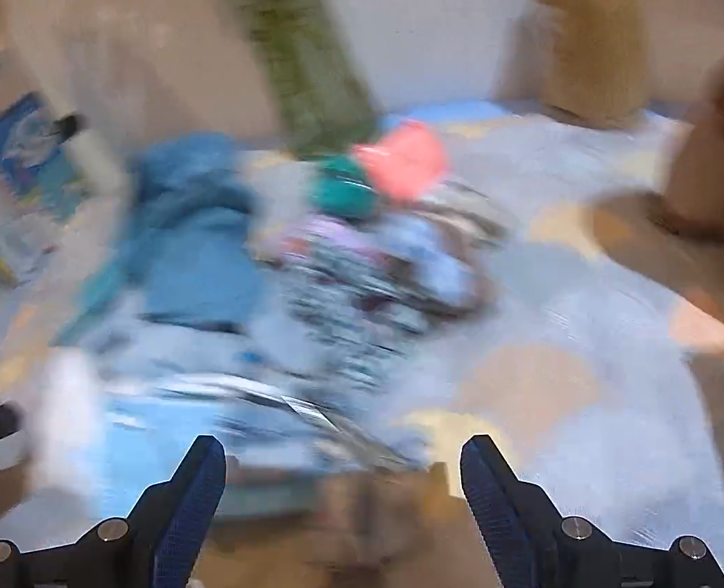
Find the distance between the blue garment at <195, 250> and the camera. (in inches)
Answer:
8.0 inches
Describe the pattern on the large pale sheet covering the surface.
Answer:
large rounded pastel patches
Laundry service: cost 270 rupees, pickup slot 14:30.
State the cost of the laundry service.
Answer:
The laundry service costs 270 rupees.
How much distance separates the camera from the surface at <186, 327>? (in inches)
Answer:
7.9 inches
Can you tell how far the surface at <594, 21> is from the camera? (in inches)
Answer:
8.7 inches
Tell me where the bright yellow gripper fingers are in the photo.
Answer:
The gripper fingers are black rather than bright yellow, and they are at the bottom of the photo.
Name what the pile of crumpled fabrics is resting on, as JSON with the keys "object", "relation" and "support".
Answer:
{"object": "pile of crumpled fabrics", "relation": "on", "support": "pale patterned sheet"}
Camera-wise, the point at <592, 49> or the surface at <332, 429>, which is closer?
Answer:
the surface at <332, 429>
